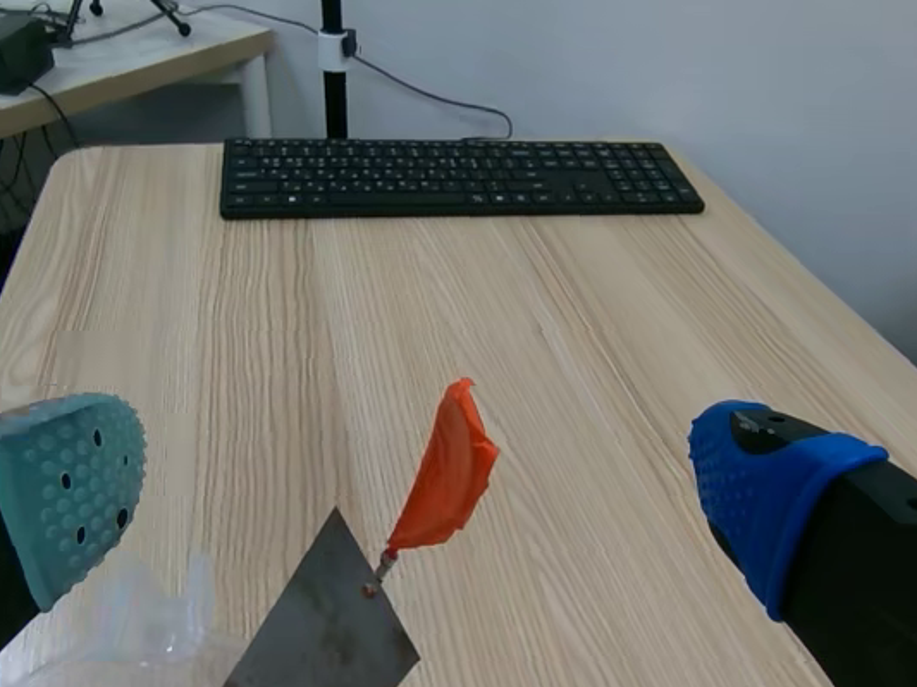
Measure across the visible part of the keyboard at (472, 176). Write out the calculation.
Physical span ≈ 40.8 cm
Opposite edges: (220, 180), (683, 174)
Span in the image = √((683 − 220)² + (180 − 174)²) = 463 px
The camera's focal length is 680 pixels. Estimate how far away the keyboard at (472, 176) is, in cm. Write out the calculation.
Distance from the camera = focal length × physical span ÷ span in the image = 680 × 40.8 ÷ 463 = 59.9 cm
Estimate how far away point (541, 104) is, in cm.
75.7
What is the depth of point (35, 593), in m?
0.088
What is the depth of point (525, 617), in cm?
29.9
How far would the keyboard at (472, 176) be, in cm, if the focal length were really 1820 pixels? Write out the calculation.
Distance from the camera = focal length × physical span ÷ span in the image = 1820 × 40.8 ÷ 463 = 160.4 cm
